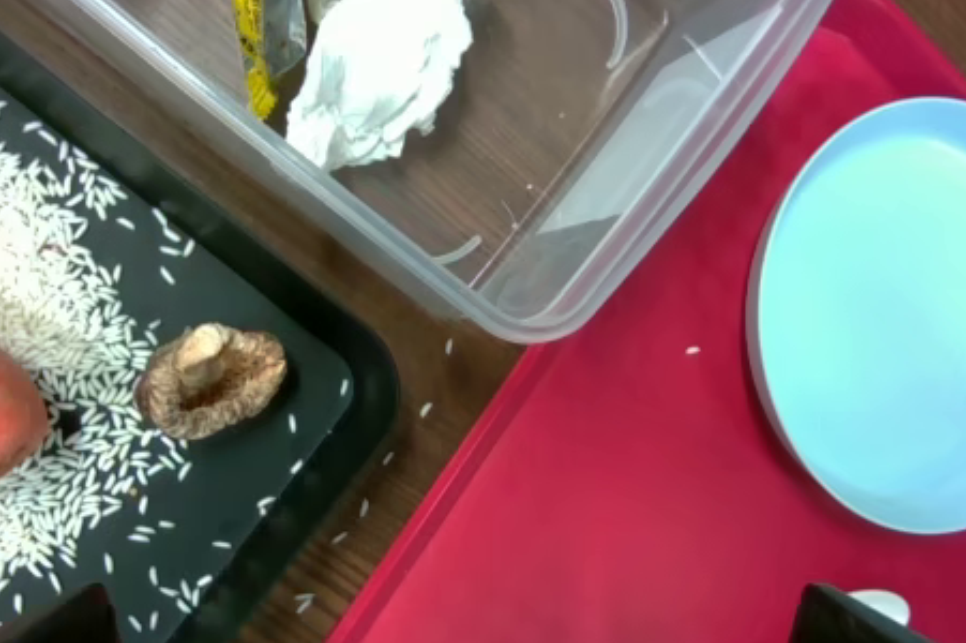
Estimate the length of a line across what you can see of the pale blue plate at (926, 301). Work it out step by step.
Actual size ≈ 18.8 cm
Opposite edges: (927, 99), (927, 532)
Size in the image = 532 - 99 = 433 px
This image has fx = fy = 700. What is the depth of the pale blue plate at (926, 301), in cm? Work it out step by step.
Depth = focal length · actual size / size in the image = 700 · 18.8 / 433 = 30.4 cm
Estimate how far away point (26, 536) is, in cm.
22.7
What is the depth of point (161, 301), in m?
0.235
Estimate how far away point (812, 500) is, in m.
0.304
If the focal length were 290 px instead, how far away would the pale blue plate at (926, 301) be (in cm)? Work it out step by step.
Depth = focal length · actual size / size in the image = 290 · 18.8 / 433 = 12.6 cm
